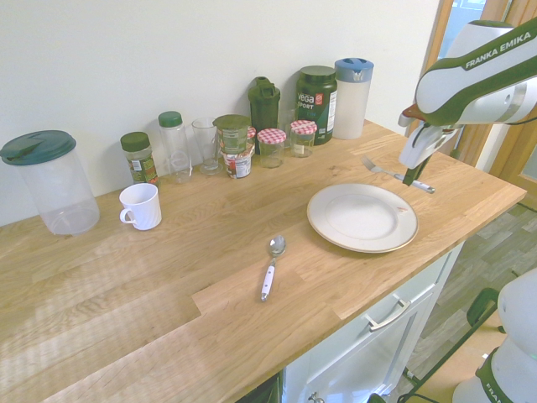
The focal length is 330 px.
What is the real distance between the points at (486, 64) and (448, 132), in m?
0.24
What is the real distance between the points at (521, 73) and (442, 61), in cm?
13.1
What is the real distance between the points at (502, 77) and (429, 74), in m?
0.12
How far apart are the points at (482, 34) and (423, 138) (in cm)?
18.1
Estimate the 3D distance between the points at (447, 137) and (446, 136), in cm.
1.1
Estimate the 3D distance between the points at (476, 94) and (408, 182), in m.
0.34
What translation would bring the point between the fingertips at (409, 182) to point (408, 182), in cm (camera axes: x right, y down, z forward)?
-0.9, 0.1, -1.1
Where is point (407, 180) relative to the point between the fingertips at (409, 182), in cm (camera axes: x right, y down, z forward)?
-1.1, -0.3, -1.2
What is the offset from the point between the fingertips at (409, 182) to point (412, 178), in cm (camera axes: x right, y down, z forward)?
-0.6, -0.8, -2.8
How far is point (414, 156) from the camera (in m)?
0.64
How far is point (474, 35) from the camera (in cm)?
53.5
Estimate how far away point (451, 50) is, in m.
0.57
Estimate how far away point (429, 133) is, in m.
0.62
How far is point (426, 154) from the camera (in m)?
0.68
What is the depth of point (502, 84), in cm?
41.8
